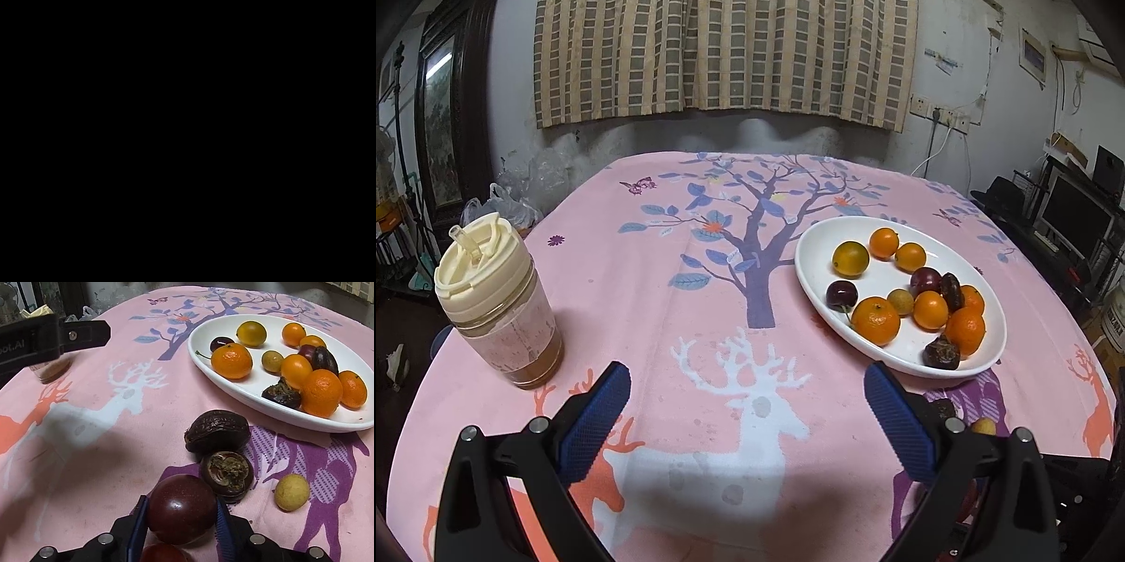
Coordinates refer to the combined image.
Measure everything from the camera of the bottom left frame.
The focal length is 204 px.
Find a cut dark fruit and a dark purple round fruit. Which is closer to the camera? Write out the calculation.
Cut dark fruit: pixel (227, 476), depth: about 12.6 cm
Dark purple round fruit: pixel (181, 509), depth: about 10.0 cm
Depths: 10.0 < 12.6
Answer: dark purple round fruit
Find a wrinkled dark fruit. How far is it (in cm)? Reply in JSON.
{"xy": [217, 431], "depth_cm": 12.9}
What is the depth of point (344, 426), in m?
0.117
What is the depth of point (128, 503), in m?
0.142
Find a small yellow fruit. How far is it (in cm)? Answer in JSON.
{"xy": [291, 492], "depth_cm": 11.4}
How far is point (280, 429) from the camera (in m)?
0.163
